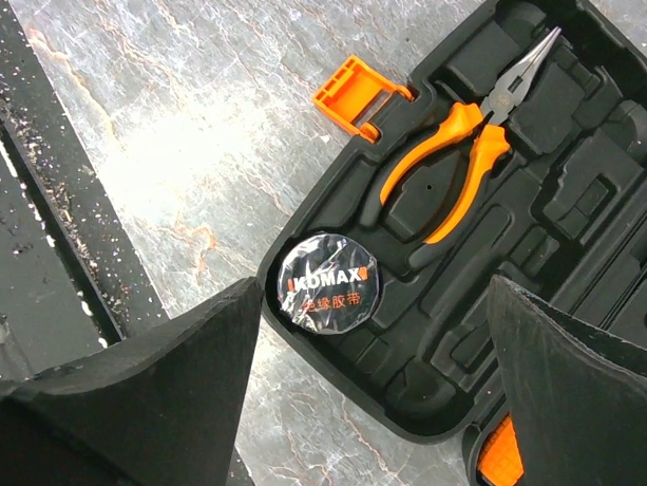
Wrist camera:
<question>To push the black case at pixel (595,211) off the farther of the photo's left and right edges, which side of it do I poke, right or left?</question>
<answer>right</answer>
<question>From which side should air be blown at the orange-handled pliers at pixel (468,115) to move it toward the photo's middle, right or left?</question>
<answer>right</answer>
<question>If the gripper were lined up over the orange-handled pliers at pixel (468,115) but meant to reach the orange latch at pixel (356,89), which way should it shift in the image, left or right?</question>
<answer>left</answer>
